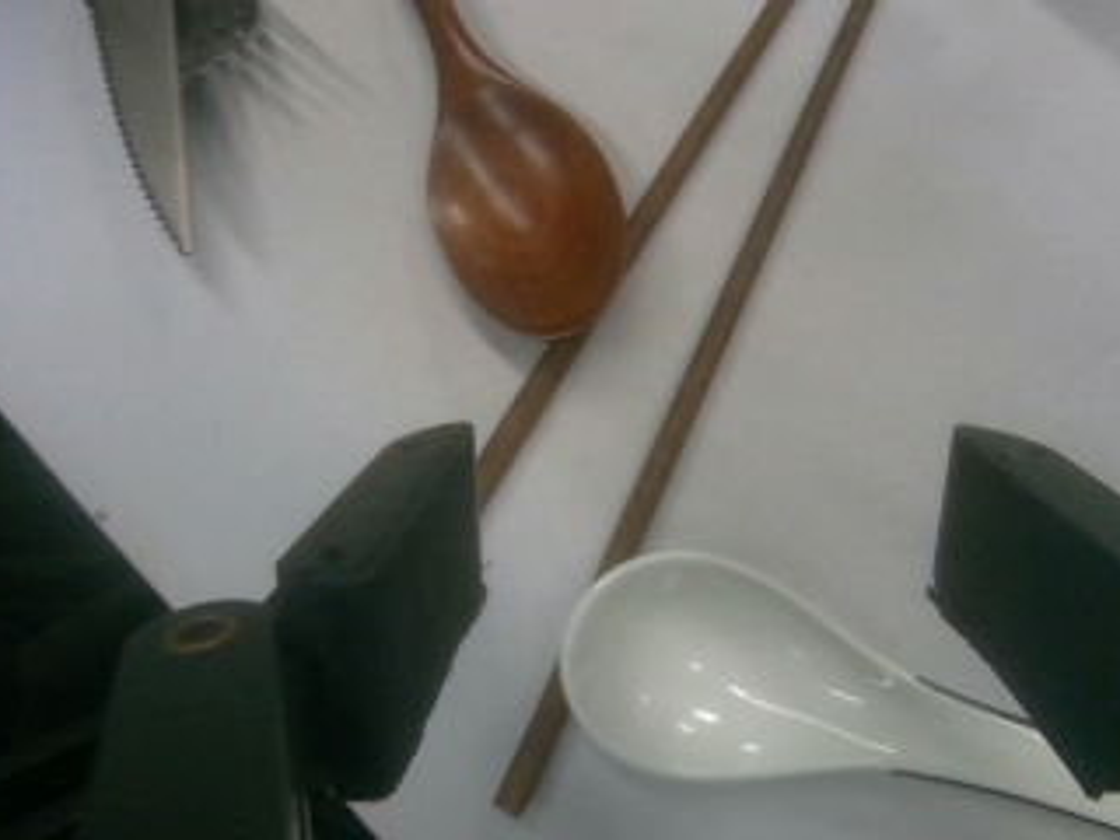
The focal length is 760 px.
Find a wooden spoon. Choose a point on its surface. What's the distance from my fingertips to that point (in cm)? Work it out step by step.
Where the fingertips would meet: pixel (699, 478), depth ≈ 11.2 cm
Wooden spoon: pixel (523, 194), depth ≈ 15.9 cm
Ahead = object depth − fingertip depth = 15.9 − 11.2 = 4.7 cm
Right of the fingertips ≈ -3.3 cm
Down from the fingertips ≈ -5.6 cm
Total distance = √(ahead² + right² + down²) = √(4.7² + (-3.3)² + (-5.6)²) = 8.0 cm
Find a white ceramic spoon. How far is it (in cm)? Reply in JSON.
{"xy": [726, 687], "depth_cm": 14.9}
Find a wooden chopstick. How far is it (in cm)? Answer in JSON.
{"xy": [551, 715], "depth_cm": 15.9}
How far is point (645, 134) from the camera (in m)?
0.181
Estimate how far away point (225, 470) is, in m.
0.174
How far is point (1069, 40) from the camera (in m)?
0.177
